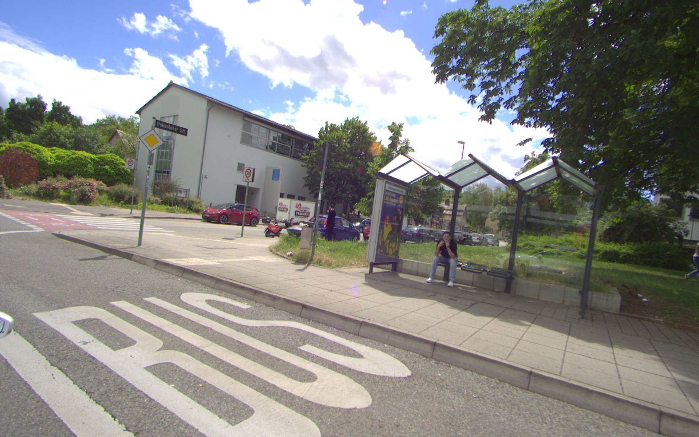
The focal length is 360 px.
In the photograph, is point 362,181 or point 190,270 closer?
point 190,270

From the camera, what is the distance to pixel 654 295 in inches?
327

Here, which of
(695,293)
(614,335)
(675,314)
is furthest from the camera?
(695,293)

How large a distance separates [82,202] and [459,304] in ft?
83.9

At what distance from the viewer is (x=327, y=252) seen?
11.0 m

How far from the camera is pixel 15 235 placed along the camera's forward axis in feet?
32.6

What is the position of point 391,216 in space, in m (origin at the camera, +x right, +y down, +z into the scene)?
(1.07, -0.28, 9.41)

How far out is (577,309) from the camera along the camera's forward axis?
24.7ft

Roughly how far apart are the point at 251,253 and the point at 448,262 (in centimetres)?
559

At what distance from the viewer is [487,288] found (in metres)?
8.81

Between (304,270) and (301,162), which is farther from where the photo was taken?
(301,162)

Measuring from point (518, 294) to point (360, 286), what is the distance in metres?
3.98

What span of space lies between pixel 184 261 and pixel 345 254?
193 inches

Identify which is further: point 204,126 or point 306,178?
point 306,178

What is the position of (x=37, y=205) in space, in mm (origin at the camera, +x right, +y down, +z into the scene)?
(-16819, -1157, 19270)

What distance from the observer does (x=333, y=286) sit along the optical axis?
6.88 meters

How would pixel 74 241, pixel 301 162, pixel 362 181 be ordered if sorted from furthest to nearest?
1. pixel 301 162
2. pixel 362 181
3. pixel 74 241

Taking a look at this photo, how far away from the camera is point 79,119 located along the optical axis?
186ft

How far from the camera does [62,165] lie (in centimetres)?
3044

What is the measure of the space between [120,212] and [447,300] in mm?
22202

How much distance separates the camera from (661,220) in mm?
20168

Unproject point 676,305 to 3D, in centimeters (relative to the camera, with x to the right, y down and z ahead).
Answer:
(703, 160, 775)

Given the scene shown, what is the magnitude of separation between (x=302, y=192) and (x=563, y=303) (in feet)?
137
